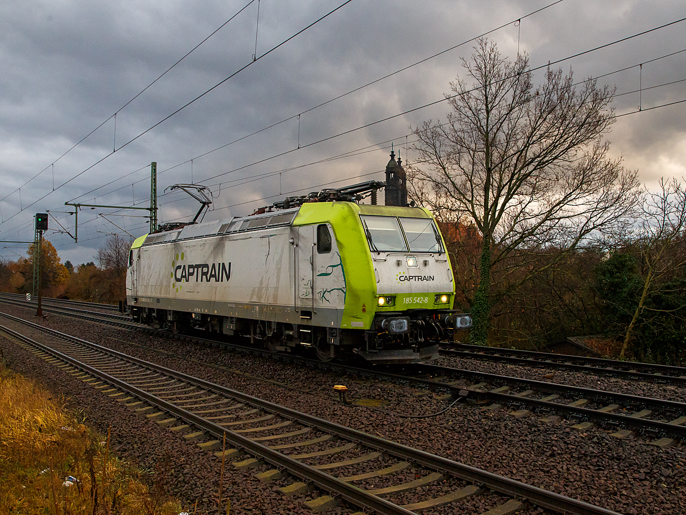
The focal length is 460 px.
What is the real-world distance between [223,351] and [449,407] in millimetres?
8459

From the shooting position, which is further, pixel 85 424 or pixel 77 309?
pixel 77 309

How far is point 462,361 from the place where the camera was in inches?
457

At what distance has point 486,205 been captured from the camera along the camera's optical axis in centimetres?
1714

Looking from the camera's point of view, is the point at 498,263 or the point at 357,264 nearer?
the point at 357,264

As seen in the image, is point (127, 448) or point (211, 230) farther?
point (211, 230)

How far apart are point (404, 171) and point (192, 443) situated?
568 inches

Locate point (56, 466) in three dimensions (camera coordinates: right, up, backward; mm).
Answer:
(-3326, -2425, -5373)

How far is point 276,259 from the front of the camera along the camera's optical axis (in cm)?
1154

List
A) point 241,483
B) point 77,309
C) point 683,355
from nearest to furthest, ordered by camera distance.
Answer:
1. point 241,483
2. point 683,355
3. point 77,309

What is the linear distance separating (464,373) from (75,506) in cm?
740

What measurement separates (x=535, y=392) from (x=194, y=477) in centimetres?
612

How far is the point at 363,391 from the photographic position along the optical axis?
8.95 meters

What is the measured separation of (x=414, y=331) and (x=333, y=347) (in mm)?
1845

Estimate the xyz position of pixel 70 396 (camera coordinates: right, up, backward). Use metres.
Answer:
(-5.48, -2.80, -9.32)

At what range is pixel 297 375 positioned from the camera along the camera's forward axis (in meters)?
10.5

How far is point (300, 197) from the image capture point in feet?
39.0

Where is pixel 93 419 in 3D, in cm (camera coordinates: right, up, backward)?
(-421, -273, -781)

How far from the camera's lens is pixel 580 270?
18525mm

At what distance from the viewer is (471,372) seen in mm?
9568

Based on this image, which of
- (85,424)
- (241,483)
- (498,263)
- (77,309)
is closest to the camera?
(241,483)

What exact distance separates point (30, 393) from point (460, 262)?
15576 mm

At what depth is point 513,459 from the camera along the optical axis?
5639 millimetres
